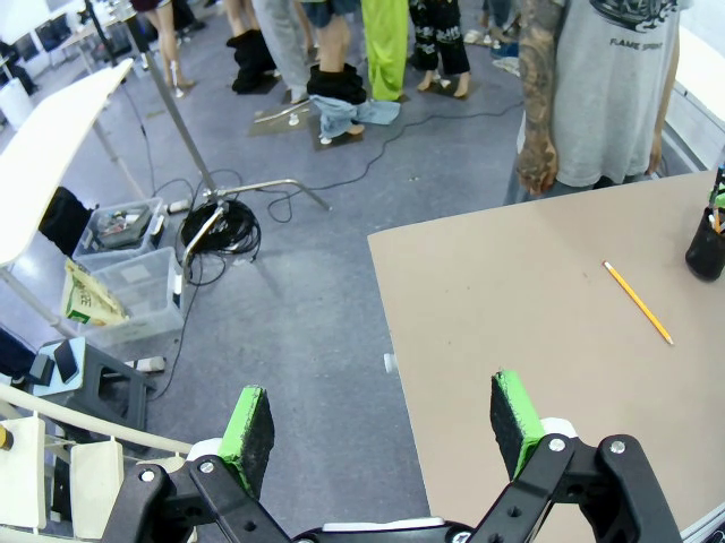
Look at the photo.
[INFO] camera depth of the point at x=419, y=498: 1184 millimeters.
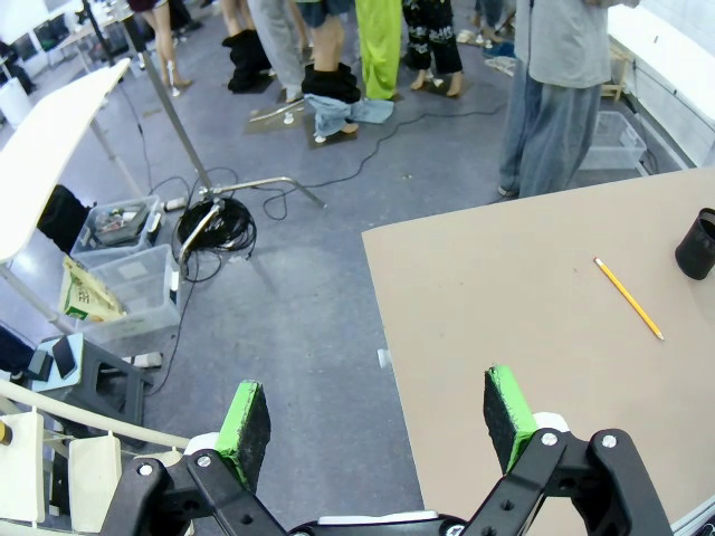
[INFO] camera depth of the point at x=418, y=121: 2270 millimeters.
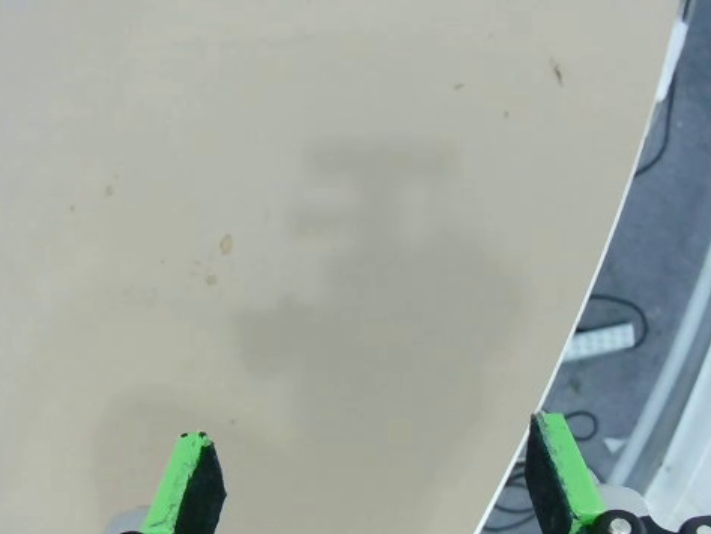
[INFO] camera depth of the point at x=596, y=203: 329 millimeters.
